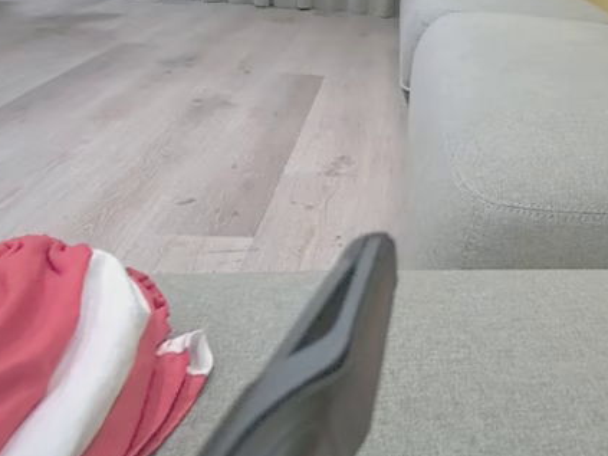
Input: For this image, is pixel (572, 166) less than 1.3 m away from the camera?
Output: Yep
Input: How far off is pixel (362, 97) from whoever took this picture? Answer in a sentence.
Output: The distance from the camera to pixel (362, 97) comes out to 2.126 m.
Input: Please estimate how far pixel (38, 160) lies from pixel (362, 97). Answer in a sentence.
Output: Pixel (38, 160) and pixel (362, 97) are 0.879 m apart.
